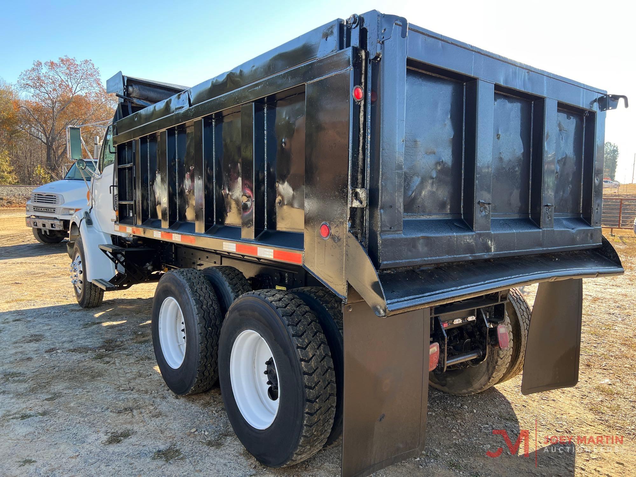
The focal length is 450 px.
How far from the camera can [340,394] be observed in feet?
9.16

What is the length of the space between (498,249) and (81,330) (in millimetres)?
5567

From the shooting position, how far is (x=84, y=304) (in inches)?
285

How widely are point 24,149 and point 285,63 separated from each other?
5432 cm

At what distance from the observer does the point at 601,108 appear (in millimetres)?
3814

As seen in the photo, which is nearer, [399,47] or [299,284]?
[399,47]

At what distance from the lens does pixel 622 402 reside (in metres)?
4.02

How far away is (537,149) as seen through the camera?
3416 mm

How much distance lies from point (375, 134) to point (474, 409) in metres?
2.76

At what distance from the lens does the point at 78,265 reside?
285 inches

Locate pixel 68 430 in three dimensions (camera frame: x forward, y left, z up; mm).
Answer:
(3523, 1953, -1507)

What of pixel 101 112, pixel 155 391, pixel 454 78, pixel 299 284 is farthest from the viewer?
pixel 101 112

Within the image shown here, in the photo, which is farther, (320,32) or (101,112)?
(101,112)

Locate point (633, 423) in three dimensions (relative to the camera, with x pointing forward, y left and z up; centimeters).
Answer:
(368, -258, -151)

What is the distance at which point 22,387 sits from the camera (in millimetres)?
4336

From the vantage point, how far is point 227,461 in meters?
3.11

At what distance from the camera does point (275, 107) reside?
10.7ft

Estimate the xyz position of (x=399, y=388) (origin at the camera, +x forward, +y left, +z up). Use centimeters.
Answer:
(275, -50, -92)

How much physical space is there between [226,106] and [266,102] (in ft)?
1.62

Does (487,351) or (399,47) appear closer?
(399,47)

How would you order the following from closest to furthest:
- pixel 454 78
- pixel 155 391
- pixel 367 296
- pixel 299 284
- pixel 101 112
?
pixel 367 296 < pixel 454 78 < pixel 299 284 < pixel 155 391 < pixel 101 112

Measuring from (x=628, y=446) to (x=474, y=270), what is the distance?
190 cm

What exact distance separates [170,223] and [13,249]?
12924 mm
